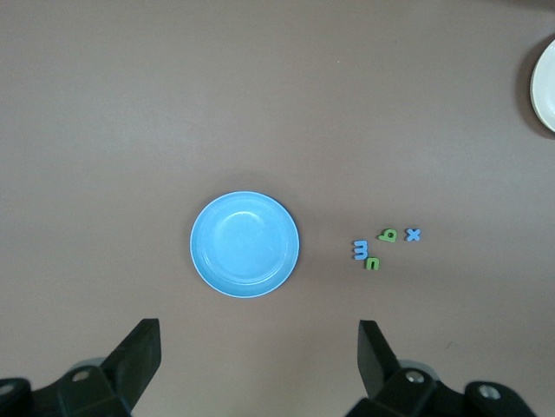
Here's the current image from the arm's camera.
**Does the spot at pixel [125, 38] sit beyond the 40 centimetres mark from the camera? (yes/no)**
Yes

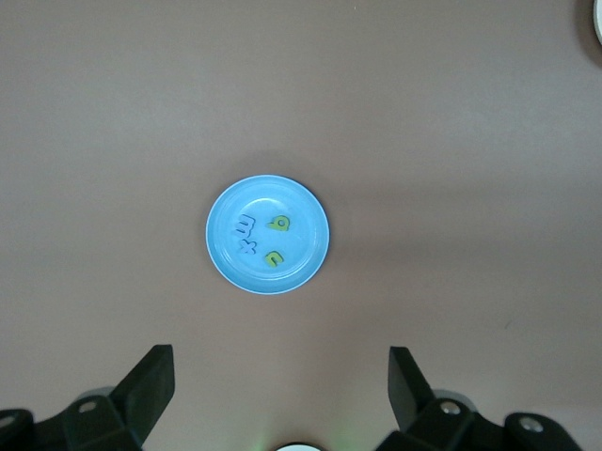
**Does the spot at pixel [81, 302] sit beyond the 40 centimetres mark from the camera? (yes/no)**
Yes

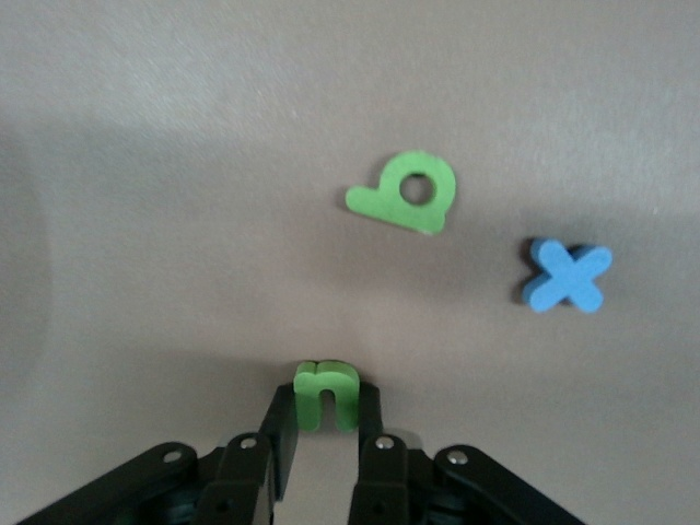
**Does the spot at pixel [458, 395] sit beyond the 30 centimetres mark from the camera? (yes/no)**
No

